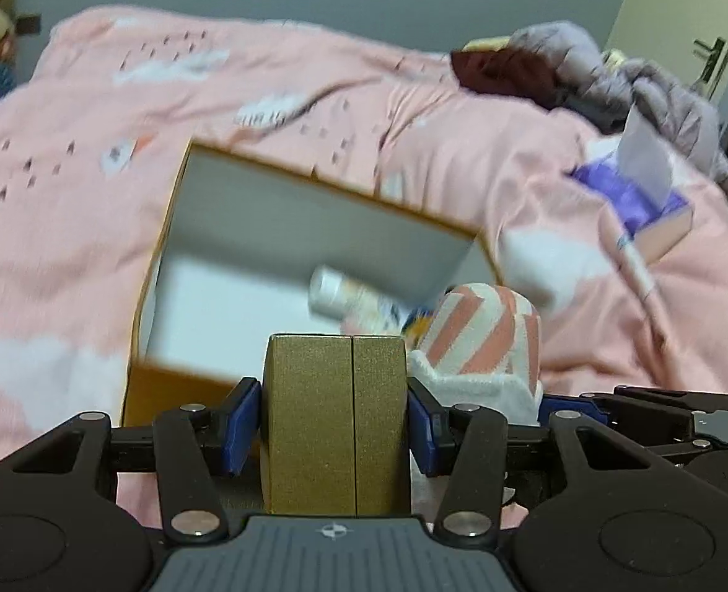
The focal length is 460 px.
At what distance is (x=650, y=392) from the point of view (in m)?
0.197

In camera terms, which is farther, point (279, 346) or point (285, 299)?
point (285, 299)

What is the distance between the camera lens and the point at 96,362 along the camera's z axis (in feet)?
0.980

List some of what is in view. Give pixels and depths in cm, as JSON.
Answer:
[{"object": "pink duvet", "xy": [21, 235], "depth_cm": 30.6}, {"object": "purple tissue pack", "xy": [634, 187], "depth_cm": 45.7}, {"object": "gold box", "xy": [335, 422], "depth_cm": 12.7}, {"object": "open brown cardboard box", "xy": [267, 173], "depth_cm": 38.1}, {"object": "white bottle", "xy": [337, 292], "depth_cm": 44.5}]

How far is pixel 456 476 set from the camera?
7.7cm

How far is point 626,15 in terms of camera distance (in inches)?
79.55

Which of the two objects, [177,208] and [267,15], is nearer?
[177,208]

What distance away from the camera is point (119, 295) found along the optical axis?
345mm

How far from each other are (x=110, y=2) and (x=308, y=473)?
2108 mm

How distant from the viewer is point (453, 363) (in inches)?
7.32

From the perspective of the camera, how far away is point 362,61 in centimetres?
83.1

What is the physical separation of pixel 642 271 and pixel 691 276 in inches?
2.85

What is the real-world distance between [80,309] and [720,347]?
1.757 feet

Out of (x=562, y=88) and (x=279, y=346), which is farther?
(x=562, y=88)

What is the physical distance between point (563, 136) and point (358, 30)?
5.534ft

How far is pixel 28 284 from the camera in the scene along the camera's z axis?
287 mm

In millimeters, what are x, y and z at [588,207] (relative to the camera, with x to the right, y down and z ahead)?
(254, -97, 472)

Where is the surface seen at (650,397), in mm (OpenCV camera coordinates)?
(141, 50, 192)
